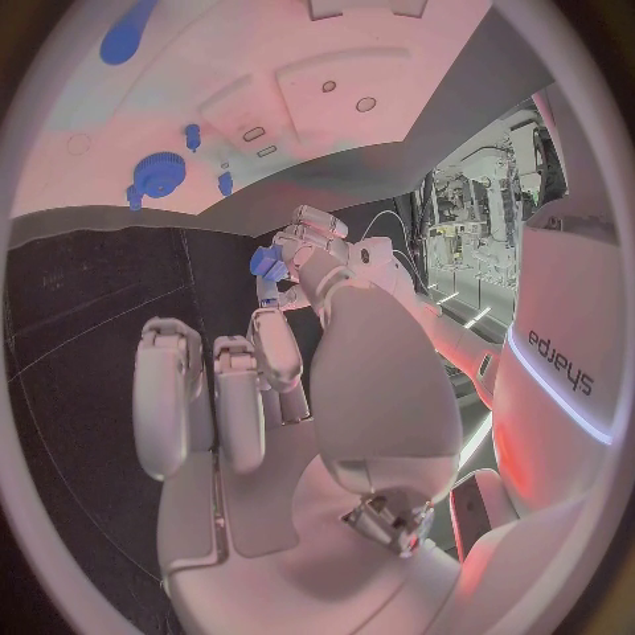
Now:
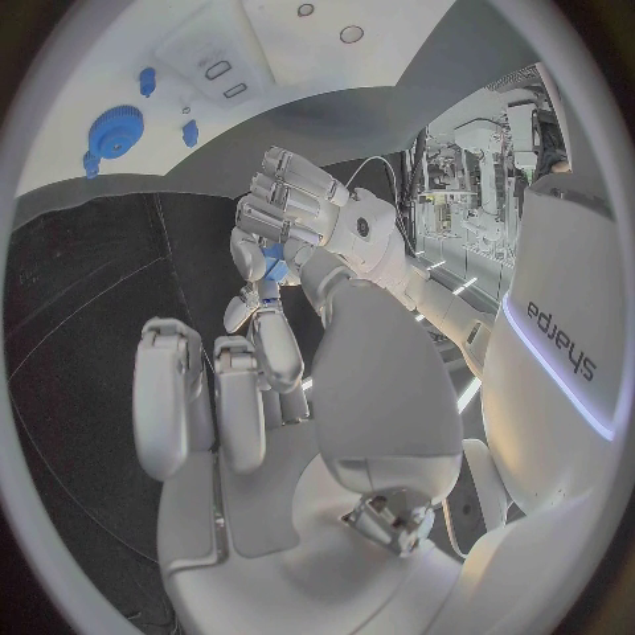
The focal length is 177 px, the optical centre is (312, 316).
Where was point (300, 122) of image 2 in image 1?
[320, 176]
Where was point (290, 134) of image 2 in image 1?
[310, 185]
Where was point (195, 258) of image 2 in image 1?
[215, 290]
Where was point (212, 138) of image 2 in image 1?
[242, 187]
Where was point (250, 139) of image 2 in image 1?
[275, 190]
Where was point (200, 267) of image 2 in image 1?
[220, 299]
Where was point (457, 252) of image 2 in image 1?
[469, 282]
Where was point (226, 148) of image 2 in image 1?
[254, 197]
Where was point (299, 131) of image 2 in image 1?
[318, 183]
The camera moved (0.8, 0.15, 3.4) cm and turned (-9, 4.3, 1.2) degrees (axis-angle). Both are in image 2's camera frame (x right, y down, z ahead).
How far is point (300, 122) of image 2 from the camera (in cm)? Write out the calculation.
Same point in image 1: (320, 176)
Lens distortion: too large to triangulate
Estimated depth: about 23.5 cm
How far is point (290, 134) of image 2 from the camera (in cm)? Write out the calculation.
Same point in image 1: (310, 185)
Lens distortion: too large to triangulate
Estimated depth: about 27.0 cm
